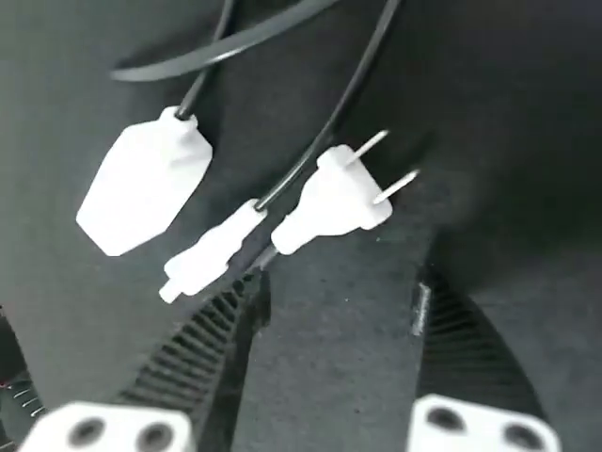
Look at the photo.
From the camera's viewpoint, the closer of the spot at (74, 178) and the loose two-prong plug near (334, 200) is the loose two-prong plug near (334, 200).
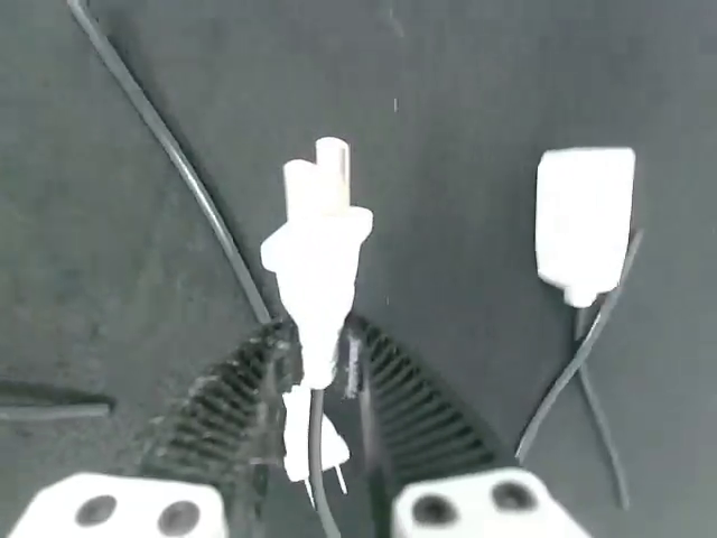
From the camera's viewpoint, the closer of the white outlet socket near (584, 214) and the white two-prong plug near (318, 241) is the white two-prong plug.
